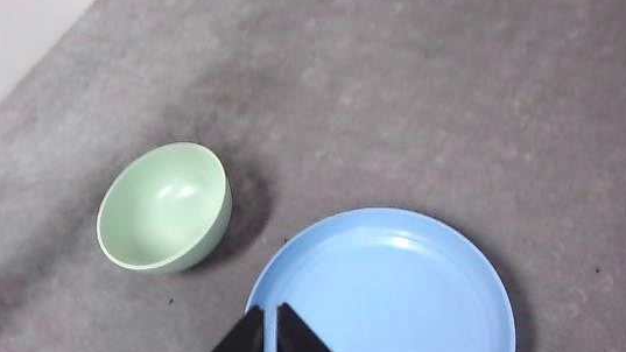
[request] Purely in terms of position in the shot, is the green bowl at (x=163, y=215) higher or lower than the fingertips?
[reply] Higher.
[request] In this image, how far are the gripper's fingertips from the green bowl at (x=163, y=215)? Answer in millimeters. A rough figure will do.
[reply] 436
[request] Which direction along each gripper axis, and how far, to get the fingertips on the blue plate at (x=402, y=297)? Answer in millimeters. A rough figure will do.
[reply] right by 104, down by 150, forward by 249
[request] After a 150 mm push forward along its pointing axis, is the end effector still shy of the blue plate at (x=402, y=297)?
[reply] Yes.
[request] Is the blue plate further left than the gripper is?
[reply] No.
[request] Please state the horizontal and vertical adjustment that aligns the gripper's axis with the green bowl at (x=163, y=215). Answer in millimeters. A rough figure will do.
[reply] left by 108, down by 143
